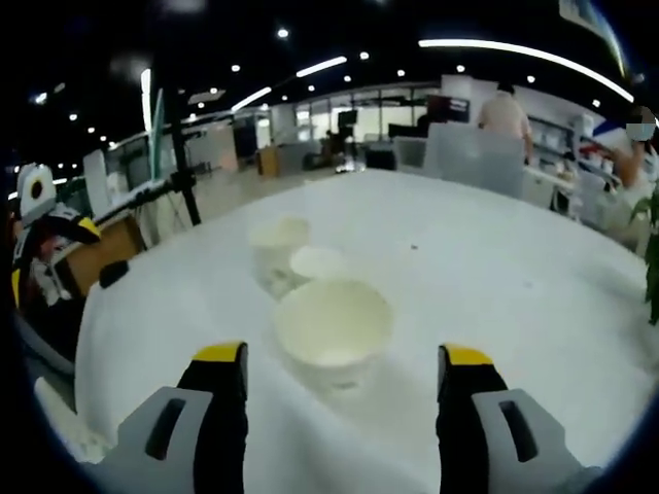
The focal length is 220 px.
From the lens, the tripod @ column 175, row 144 is about 0.463 m away.
From the lens, the surface at column 388, row 410 is about 0.133 m away.
From the lens, the surface at column 471, row 132 is about 0.678 m away.
